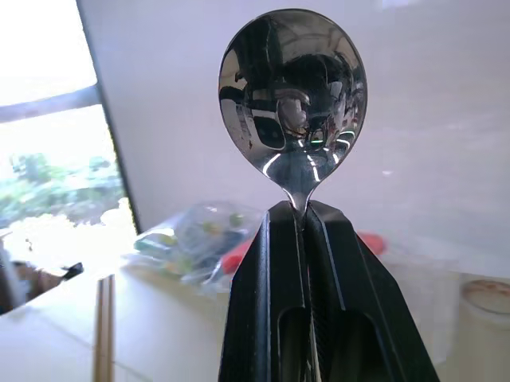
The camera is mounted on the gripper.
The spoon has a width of 5 cm.
